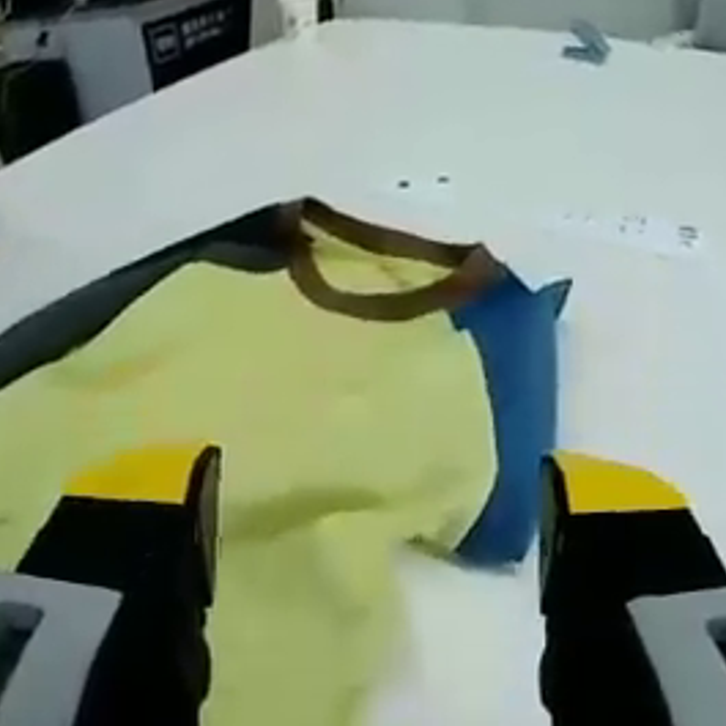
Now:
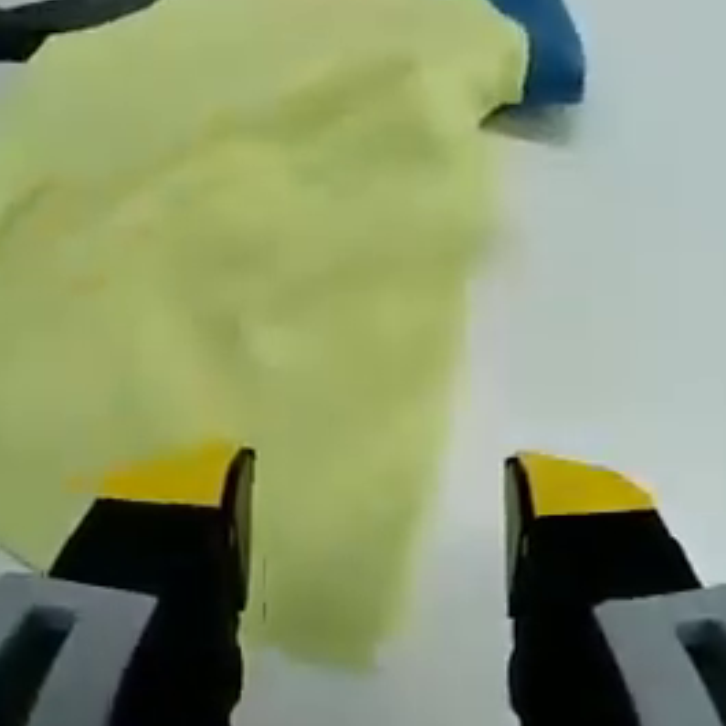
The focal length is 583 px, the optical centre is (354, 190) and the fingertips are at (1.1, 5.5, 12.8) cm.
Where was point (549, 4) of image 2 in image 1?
[536, 377]
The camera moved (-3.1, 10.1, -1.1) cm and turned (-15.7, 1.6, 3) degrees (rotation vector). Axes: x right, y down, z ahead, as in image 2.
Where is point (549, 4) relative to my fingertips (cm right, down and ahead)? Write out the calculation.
Same point in image 1: (536, 377)
Lens distortion: too large to triangulate
Estimated depth ≈ 28.5 cm
Right of the camera ≈ 10.3 cm
Down from the camera ≈ -9.9 cm
From the fingertips = (right, down, depth) − fingertips = (10.3, -9.9, 28.5) − (1.1, 5.5, 12.8) = (9.2, -15.4, 15.7) cm
Would closing now pinch that exact spot? no
